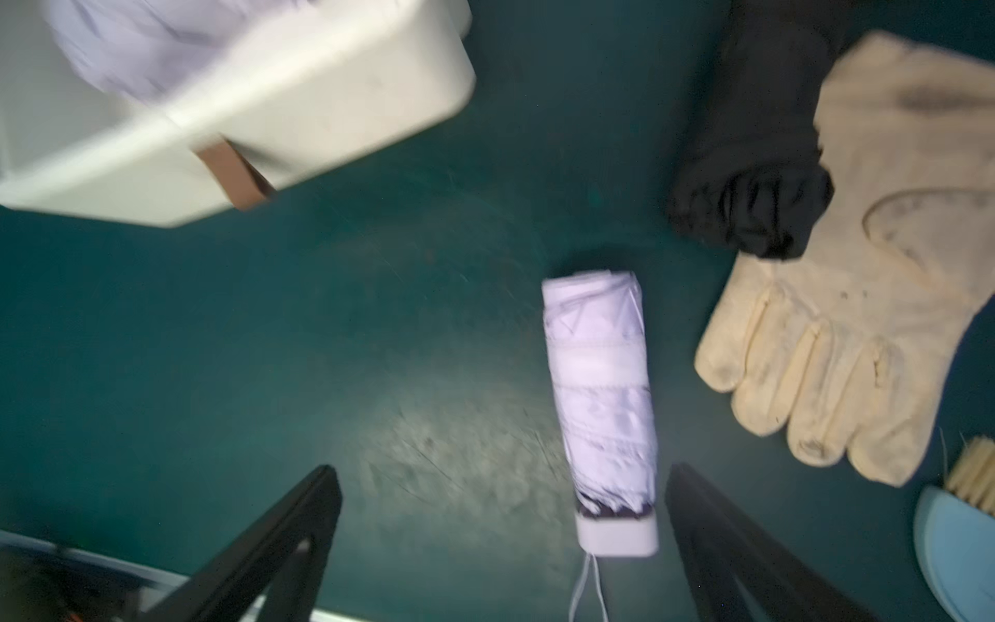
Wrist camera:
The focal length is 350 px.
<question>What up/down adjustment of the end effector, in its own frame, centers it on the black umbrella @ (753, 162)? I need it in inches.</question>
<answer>Up: 2.4 in</answer>
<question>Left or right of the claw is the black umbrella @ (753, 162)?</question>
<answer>Right</answer>
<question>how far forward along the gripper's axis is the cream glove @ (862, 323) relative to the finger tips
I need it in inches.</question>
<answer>Approximately 5.4 in</answer>
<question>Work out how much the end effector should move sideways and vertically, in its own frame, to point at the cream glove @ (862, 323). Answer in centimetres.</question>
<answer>Right: 23.2 cm, then down: 2.8 cm</answer>
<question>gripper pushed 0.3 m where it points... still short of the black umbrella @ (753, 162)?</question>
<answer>No</answer>
